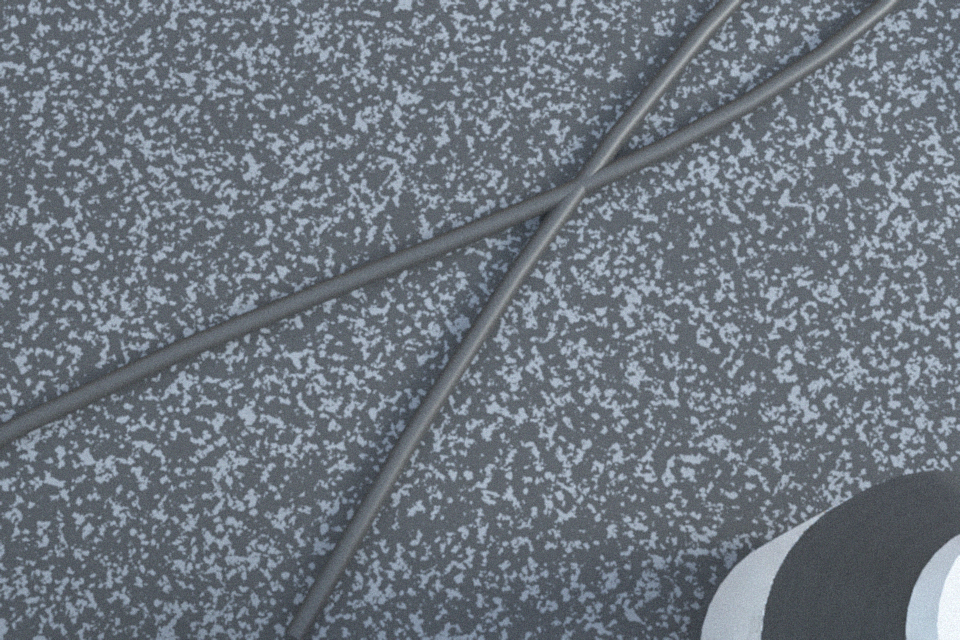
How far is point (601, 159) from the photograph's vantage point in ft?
1.05

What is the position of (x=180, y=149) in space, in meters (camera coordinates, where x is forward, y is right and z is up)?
(0.324, -0.066, 0.037)

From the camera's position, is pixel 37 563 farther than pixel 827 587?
Yes

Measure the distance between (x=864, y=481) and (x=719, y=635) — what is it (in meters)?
0.06

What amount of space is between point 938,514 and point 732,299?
123 millimetres

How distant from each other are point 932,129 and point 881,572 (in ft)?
0.52

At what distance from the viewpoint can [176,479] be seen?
30.6cm

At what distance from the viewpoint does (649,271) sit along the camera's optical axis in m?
0.32

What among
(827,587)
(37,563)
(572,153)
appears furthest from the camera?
(572,153)

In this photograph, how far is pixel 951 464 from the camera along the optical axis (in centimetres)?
30.7

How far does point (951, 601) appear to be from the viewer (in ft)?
0.56

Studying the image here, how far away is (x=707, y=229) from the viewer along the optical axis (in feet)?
1.05

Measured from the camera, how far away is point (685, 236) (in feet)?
1.05

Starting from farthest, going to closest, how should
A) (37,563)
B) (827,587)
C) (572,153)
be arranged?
(572,153) > (37,563) > (827,587)

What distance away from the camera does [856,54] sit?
1.082 feet

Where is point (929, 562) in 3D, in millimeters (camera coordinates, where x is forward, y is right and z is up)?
(183, 56, -30)

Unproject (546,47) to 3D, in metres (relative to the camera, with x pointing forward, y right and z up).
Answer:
(0.330, 0.015, 0.061)

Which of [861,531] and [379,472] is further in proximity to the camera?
[379,472]

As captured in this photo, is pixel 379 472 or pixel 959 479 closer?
pixel 959 479

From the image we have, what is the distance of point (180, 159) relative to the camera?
324mm

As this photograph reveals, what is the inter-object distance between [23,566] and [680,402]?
139 mm

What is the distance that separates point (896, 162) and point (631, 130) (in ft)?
0.19
